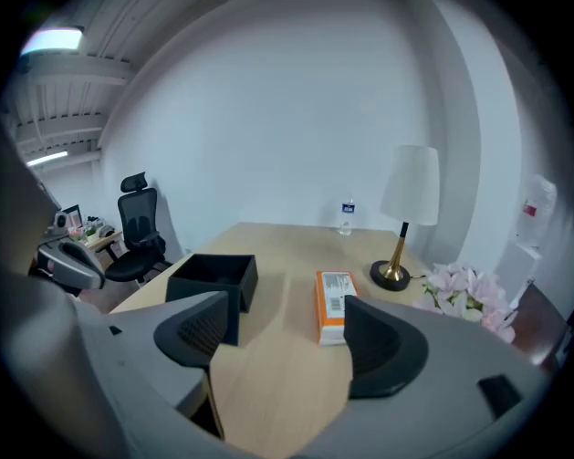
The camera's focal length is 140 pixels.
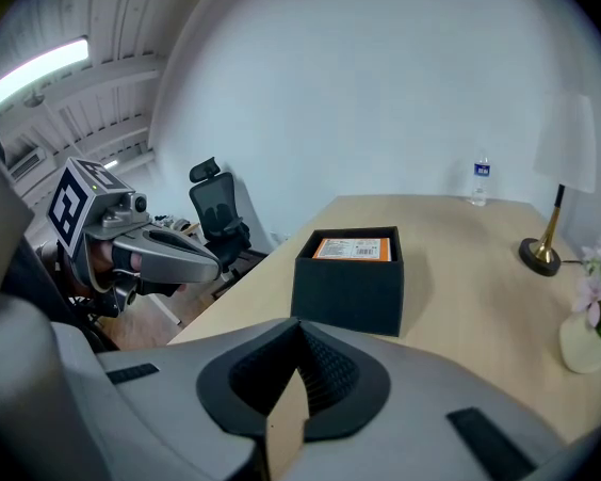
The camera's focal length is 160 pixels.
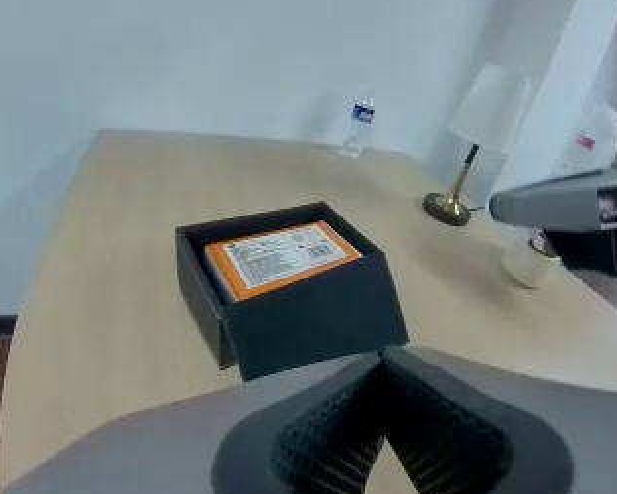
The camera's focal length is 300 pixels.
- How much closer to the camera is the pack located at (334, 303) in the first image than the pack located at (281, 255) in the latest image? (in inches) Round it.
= 4
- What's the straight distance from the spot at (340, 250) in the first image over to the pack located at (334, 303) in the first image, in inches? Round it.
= 14
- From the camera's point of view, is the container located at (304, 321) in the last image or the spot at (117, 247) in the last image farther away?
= spot at (117, 247) in the last image
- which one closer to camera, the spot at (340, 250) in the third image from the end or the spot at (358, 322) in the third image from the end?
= spot at (358, 322) in the third image from the end
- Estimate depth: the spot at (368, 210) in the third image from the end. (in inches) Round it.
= 27
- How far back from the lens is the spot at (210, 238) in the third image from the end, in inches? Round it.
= 43
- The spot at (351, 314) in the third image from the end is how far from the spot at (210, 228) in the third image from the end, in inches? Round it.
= 47
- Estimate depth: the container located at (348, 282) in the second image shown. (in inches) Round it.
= 10
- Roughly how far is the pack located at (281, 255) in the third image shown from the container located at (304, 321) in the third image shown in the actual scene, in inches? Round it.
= 3
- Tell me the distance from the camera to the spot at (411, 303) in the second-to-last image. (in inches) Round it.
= 10
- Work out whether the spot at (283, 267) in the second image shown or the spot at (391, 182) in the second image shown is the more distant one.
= spot at (391, 182) in the second image shown
